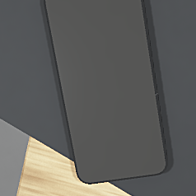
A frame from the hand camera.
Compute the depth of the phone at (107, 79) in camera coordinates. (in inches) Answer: 14.6
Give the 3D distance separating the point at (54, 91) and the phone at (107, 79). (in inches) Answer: 1.8
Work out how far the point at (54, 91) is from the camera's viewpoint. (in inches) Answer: 15.3
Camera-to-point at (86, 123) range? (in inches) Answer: 14.9
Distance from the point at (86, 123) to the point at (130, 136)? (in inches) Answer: 1.5
